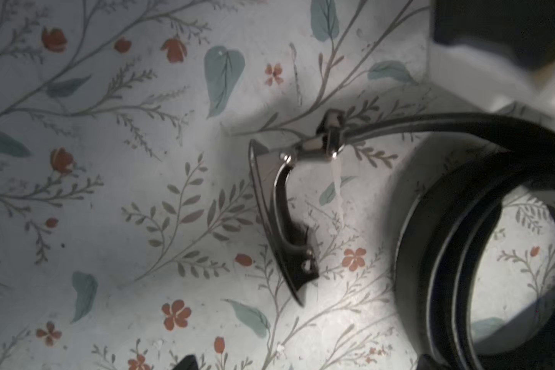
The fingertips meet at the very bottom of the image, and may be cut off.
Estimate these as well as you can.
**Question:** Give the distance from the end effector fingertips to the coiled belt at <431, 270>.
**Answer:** 2.8 in

